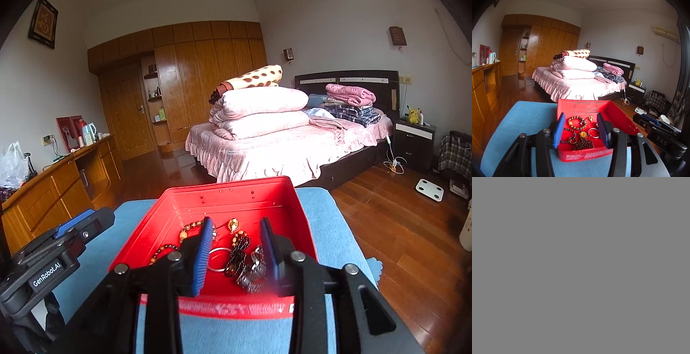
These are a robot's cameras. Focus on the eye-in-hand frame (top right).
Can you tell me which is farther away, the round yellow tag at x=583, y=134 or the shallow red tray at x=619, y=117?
The shallow red tray

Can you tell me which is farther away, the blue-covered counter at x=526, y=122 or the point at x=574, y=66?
The point at x=574, y=66

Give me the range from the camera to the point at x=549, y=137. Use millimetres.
About 70 mm

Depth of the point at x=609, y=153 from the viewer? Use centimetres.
About 18.0 cm

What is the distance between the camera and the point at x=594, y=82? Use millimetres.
About 1261 mm

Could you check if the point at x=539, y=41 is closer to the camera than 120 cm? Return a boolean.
False

